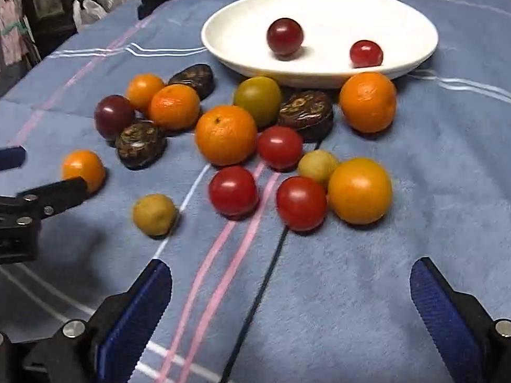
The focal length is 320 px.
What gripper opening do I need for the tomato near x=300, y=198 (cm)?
2.8 centimetres
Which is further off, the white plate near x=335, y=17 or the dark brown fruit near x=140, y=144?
the white plate
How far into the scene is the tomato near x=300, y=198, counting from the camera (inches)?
6.9 inches
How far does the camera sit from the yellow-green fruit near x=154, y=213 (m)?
0.179 metres
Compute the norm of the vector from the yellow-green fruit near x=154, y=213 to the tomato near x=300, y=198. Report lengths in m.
0.087 metres
